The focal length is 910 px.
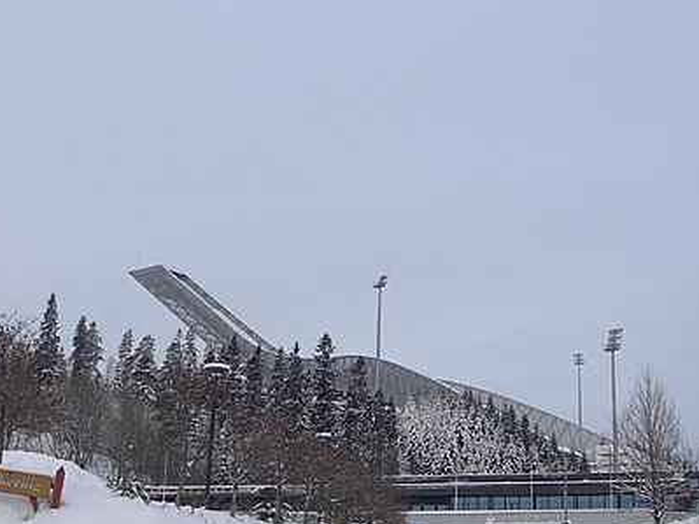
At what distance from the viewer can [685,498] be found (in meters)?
58.0

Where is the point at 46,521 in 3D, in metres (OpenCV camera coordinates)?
(-4.67, 4.09, 15.07)

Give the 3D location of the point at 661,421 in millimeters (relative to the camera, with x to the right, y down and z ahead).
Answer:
(16929, 8687, 47489)

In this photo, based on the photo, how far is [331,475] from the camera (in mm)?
30353

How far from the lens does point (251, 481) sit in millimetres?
34133

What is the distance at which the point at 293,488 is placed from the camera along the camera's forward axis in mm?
37083

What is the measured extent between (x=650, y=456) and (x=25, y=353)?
30682 mm

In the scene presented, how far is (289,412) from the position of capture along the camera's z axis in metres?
65.9

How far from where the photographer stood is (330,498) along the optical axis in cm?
2996

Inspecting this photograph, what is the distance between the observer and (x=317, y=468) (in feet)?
99.9

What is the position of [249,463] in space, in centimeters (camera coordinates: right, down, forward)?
(-326, 683, 3146)

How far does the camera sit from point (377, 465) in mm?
56304

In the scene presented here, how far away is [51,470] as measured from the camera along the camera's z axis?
65.1 ft
